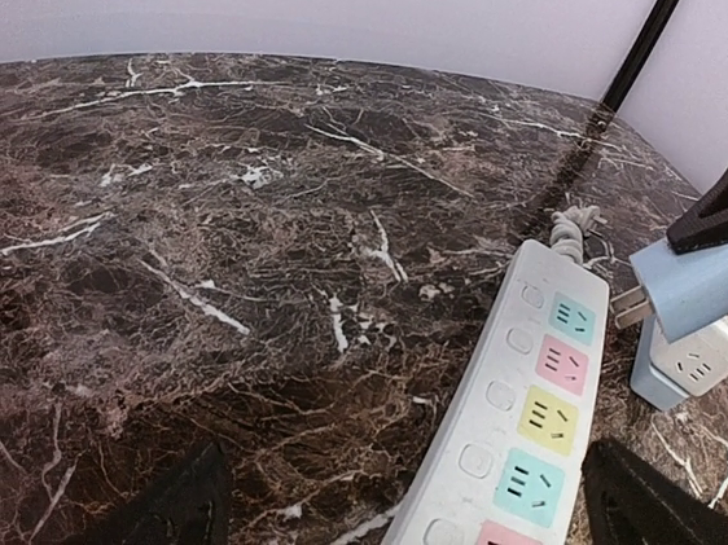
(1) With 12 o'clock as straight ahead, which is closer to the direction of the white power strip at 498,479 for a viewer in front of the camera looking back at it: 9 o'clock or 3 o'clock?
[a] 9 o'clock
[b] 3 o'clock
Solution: a
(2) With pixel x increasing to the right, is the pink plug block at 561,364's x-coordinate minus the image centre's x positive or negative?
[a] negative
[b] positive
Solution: b
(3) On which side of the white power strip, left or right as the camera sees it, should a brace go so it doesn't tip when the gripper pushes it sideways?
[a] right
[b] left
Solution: a
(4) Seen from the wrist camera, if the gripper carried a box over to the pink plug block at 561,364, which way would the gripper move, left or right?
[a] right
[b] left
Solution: a
